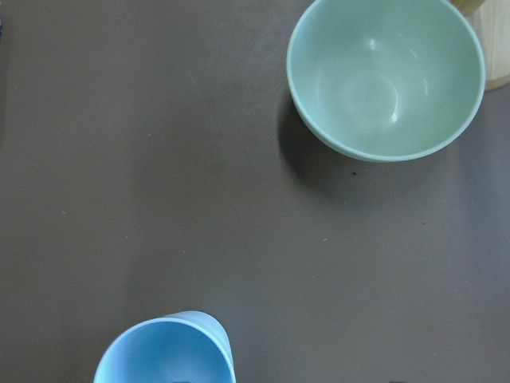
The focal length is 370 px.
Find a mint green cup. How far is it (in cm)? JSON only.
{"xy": [386, 73], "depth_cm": 29.6}
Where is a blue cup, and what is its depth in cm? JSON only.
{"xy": [181, 347], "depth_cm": 27.6}
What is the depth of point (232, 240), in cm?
28.9
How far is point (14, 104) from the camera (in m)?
0.31
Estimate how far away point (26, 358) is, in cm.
27.6
